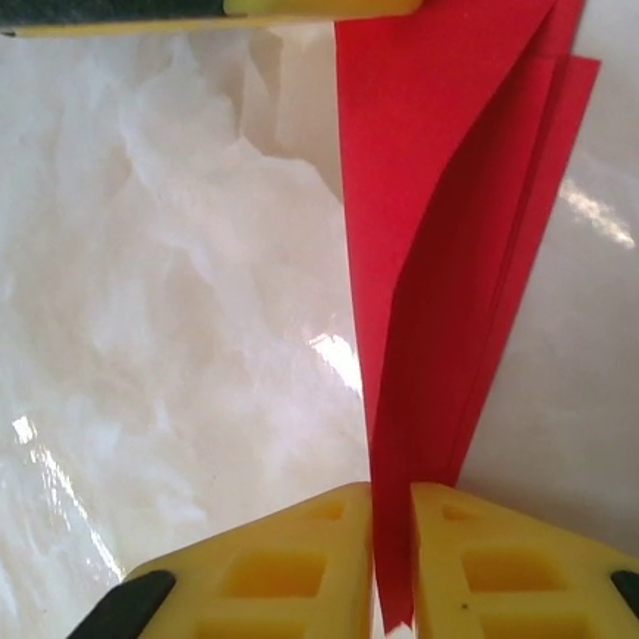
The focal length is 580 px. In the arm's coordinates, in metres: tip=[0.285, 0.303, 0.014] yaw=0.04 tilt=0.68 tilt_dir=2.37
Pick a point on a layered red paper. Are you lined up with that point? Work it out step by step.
Layered red paper: at (465, 93)
Spot straight below the gripper: (396, 510)
Error right in the picture ≈ 0.014 m
Error up in the picture ≈ 0.065 m
Picture right, in the arm's axes = (cos(yaw), sin(yaw)) = (cos(0.04), sin(0.04)) = (0.999, 0.040)
Picture up, in the arm's axes = (-sin(yaw), cos(yaw)) = (-0.040, 0.999)
Move = error right × picture right + error up × picture up = 0.014 × (0.999, 0.040) + 0.065 × (-0.040, 0.999) = (0.011, 0.065) m
Target = tip + move = (0.285, 0.303) + (0.011, 0.065) = (0.296, 0.368) m
Length of the move = √(0.011² + 0.065²) = 0.066 m
Lined up (within 0.02 m)? 0.066 ≥ 0.02, so no
